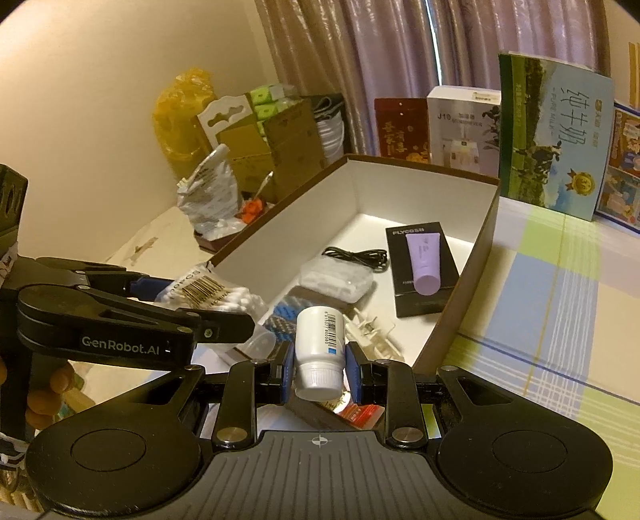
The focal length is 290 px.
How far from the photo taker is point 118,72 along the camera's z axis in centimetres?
94.2

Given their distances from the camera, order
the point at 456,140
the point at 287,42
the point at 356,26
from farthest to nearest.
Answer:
1. the point at 287,42
2. the point at 356,26
3. the point at 456,140

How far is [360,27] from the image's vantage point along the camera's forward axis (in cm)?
107.4

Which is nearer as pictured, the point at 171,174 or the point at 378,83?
the point at 378,83

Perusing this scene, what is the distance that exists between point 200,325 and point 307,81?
1.859 m

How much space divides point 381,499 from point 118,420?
0.059 metres

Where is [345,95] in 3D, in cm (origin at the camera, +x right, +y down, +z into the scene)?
(13.8, -95.5, 137.5)

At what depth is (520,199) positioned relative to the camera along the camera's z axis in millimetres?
442

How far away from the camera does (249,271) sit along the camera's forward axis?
0.358 m

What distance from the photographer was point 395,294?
317mm

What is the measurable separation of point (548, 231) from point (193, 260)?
1.076 metres

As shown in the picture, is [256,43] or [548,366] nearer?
[548,366]

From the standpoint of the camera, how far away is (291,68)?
1515 mm

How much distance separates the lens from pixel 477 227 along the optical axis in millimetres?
375

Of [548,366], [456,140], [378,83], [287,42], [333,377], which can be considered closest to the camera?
[333,377]

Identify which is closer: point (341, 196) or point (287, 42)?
point (341, 196)

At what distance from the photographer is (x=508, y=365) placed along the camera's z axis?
26.4 cm

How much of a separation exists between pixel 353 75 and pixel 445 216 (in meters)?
1.276

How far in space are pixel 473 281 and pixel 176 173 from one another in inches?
62.33

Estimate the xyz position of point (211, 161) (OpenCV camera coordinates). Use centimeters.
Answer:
(-39.5, -41.7, 98.8)

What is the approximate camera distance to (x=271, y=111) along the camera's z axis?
122.6 centimetres

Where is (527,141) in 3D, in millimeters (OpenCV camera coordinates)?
(339, -218, 364)

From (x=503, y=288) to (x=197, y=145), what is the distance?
1395 mm
